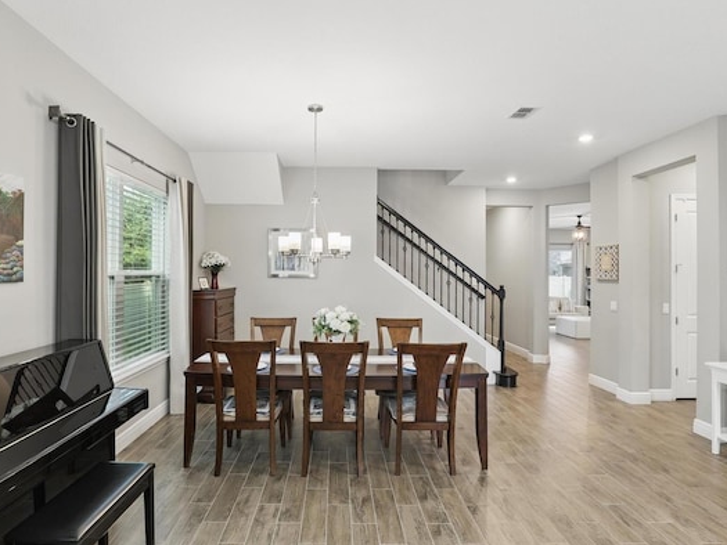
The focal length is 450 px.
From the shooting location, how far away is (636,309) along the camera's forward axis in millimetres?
5540

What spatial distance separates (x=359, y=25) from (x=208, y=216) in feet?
13.6

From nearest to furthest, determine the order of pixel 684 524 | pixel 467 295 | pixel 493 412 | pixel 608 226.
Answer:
pixel 684 524 < pixel 493 412 < pixel 608 226 < pixel 467 295

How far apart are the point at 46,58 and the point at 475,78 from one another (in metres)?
2.87

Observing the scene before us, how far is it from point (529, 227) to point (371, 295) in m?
3.52

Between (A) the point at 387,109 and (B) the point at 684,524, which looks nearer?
(B) the point at 684,524

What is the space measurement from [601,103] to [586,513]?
10.3 feet

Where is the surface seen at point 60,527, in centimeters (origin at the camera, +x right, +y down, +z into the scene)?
(-125, 106, 179)

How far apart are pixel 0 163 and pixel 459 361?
3.11 meters

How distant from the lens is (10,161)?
7.83 feet

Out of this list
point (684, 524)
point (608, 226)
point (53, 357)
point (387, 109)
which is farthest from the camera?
point (608, 226)

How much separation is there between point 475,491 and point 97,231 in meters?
3.15

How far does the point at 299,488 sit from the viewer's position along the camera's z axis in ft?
10.3

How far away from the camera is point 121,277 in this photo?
3829 millimetres

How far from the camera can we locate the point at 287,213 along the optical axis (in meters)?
6.19

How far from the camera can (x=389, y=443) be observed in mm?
4011

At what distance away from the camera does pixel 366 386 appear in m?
3.46

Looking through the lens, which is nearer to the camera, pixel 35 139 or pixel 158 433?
pixel 35 139

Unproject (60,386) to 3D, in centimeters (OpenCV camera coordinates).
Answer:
(-154, 58, 220)

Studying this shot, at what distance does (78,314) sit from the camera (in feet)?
9.15

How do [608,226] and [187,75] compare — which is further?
[608,226]

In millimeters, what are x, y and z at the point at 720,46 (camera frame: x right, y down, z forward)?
(2234, -1424, 2989)

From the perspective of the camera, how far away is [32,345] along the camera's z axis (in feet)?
8.38
